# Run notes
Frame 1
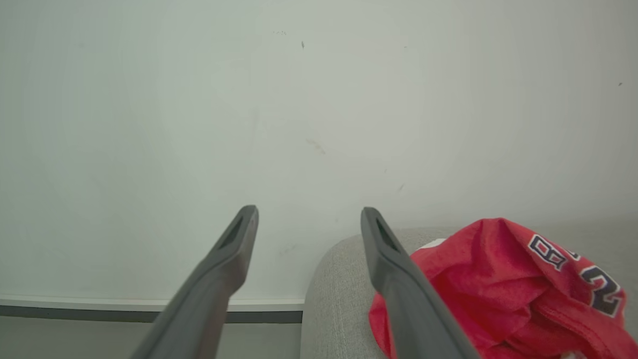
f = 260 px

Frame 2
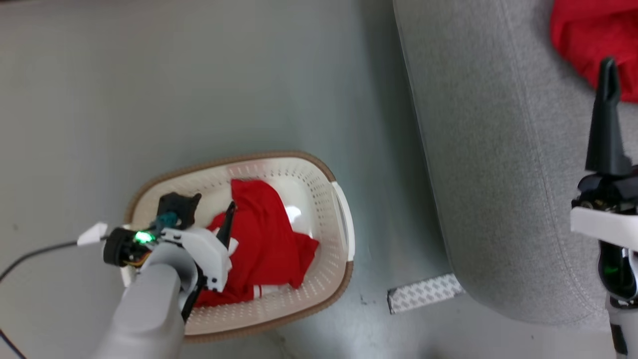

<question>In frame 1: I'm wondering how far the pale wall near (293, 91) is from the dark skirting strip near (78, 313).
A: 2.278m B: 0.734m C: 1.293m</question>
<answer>B</answer>
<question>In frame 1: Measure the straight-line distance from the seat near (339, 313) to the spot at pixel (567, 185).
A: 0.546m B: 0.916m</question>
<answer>A</answer>
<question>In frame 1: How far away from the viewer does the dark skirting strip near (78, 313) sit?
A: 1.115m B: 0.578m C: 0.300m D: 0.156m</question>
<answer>B</answer>
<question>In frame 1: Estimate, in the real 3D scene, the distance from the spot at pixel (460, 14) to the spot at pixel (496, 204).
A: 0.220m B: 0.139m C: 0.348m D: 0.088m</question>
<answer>C</answer>
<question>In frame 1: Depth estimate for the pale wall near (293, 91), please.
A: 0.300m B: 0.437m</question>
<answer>B</answer>
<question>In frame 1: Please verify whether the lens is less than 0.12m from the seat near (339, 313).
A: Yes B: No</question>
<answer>B</answer>
